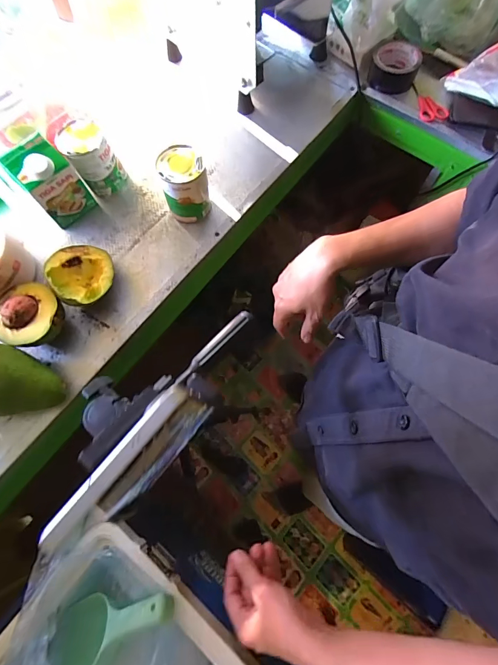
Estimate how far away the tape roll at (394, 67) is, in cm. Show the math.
Edge pixels: (370, 64), (421, 63)
Actual span ≈ 10.4 cm
Apparent span = √((421 - 370)² + (64 - 63)²) = 51 px
Focal length ≈ 350 px
Depth = focal length · actual span / apparent span = 350 · 10.4 / 51 = 71.4 cm
